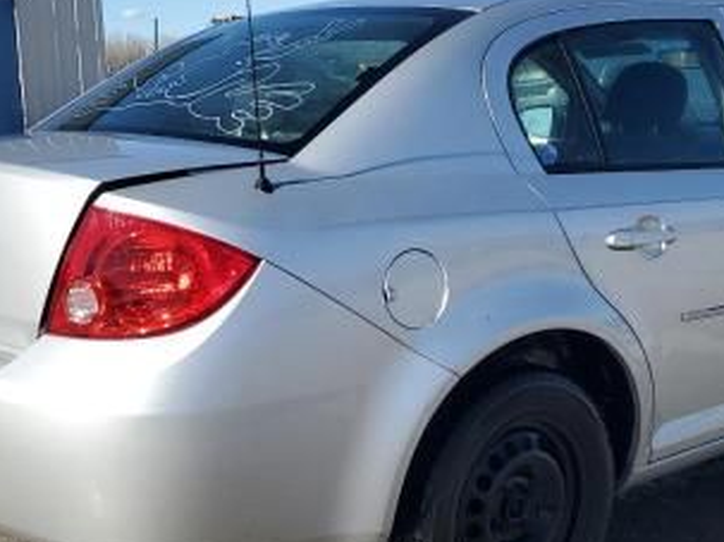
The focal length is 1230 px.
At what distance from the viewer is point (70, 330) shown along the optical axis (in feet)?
8.40

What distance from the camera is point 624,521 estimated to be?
12.6 ft

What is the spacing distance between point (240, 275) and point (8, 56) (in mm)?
17962

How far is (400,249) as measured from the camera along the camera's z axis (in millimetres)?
2678

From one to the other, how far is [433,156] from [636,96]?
853 mm

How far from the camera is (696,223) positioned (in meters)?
3.28

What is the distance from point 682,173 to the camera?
3.37m

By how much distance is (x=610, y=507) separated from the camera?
321cm

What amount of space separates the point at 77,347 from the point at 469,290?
868 mm

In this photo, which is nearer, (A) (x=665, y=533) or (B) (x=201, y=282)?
(B) (x=201, y=282)

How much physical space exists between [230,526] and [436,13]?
1506 millimetres

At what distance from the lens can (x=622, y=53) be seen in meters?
3.45

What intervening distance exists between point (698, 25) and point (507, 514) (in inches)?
65.4

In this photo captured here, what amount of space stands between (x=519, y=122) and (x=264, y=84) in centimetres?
68

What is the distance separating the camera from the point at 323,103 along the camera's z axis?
2950mm

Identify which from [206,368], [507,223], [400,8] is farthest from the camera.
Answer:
[400,8]

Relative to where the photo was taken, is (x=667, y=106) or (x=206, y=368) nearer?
(x=206, y=368)

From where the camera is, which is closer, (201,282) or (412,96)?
(201,282)

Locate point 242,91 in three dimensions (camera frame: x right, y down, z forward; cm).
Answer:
(-31, -47, 324)

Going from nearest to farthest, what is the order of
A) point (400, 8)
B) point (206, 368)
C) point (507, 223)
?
point (206, 368)
point (507, 223)
point (400, 8)

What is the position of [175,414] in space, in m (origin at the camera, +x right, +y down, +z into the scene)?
(-0.36, 0.28, 2.42)

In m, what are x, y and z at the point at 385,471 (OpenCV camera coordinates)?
(0.05, 0.44, 2.67)

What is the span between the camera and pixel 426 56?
9.98ft
